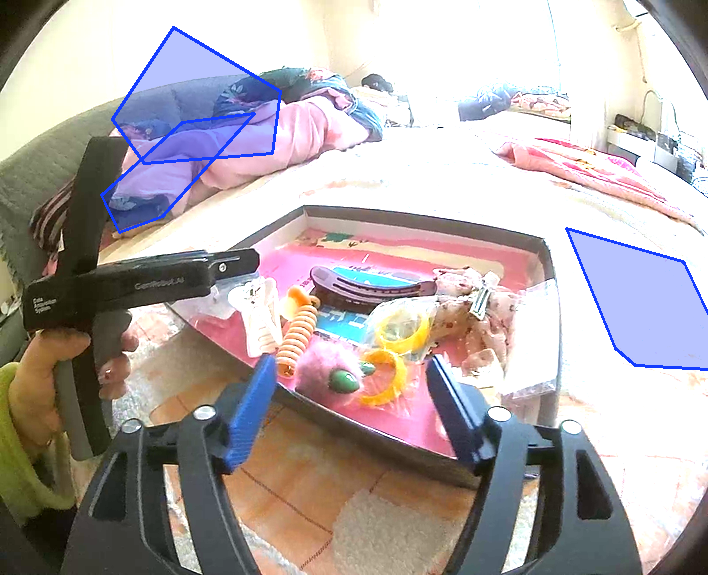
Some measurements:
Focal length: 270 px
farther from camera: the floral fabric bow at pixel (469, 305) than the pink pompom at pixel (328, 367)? Yes
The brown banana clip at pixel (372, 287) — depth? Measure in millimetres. 228
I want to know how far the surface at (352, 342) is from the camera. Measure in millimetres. 194
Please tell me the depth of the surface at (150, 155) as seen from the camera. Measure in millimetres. 574
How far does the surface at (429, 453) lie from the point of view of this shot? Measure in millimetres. 91
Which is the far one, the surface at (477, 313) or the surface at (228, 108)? surface at (228, 108)
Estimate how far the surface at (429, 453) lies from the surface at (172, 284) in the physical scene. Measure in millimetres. 148
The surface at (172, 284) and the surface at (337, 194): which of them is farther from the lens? surface at (337, 194)
